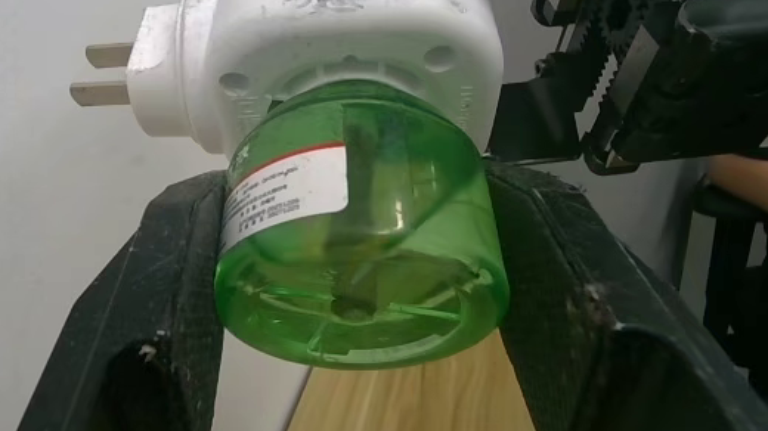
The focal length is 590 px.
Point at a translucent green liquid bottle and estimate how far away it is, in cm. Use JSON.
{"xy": [356, 232], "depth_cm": 7.1}
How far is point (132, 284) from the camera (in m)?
0.068
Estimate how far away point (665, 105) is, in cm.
10.4
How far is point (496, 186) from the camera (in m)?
0.086
